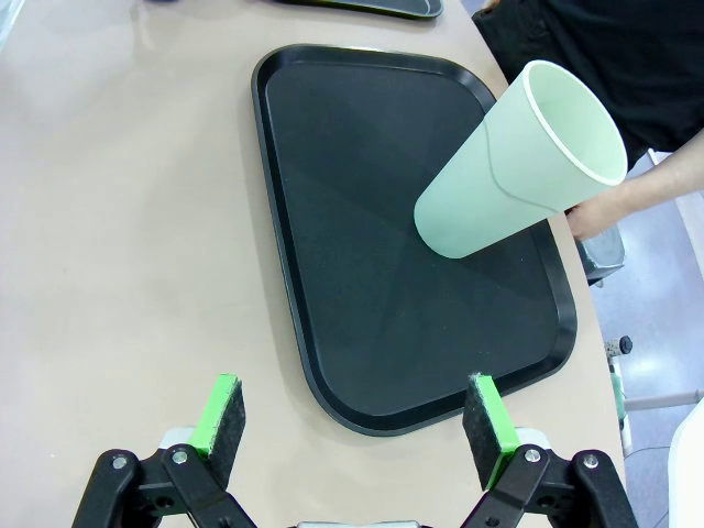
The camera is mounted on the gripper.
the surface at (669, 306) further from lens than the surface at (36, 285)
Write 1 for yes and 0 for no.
1
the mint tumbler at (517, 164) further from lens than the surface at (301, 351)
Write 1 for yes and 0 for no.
0
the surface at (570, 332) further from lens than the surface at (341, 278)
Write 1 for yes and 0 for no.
1
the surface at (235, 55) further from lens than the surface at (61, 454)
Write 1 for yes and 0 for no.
1
